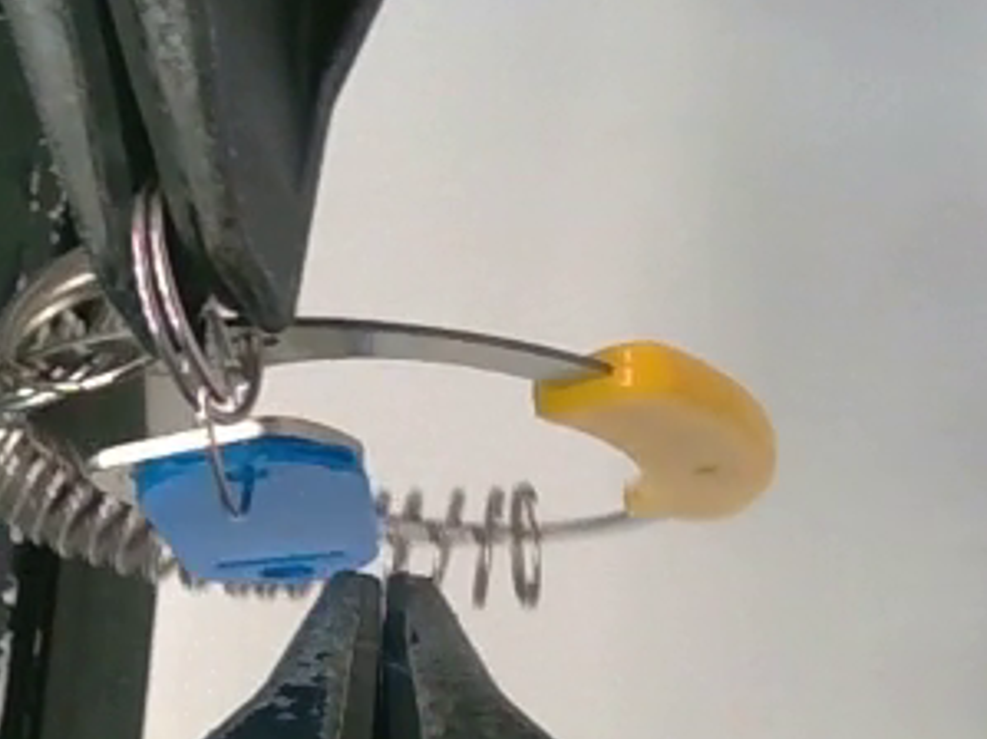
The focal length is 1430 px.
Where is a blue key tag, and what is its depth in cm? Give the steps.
Position in the image: (262, 513)
Endpoints: (150, 523), (372, 486)
Size in pixels = sqrt((372 - 150)^2 + (523 - 486)^2) = 225 px
Real size: about 2.0 cm
Depth = focal length * real size / size in pixels = 1430 * 2.0 / 225 = 12.7 cm
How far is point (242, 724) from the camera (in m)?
0.10
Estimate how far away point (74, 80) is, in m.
0.11
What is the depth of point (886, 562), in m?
0.39
